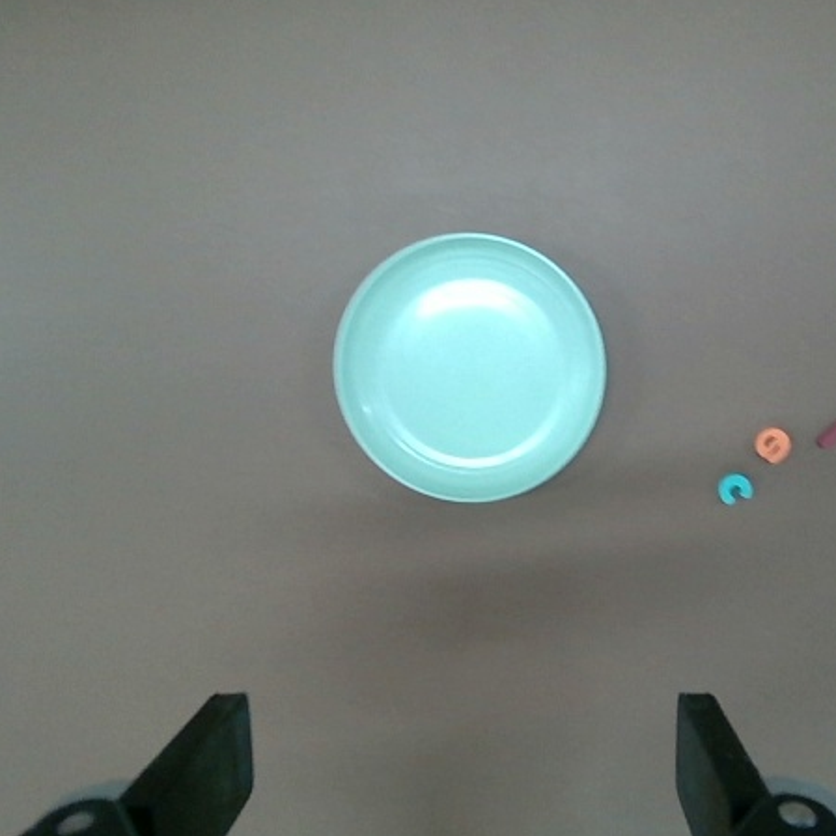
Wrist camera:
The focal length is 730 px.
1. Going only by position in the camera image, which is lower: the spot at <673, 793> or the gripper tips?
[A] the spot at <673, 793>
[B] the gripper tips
A
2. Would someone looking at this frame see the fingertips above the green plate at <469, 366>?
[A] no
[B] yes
A
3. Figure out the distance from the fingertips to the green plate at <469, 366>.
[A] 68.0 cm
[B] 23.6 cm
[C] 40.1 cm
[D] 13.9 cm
C
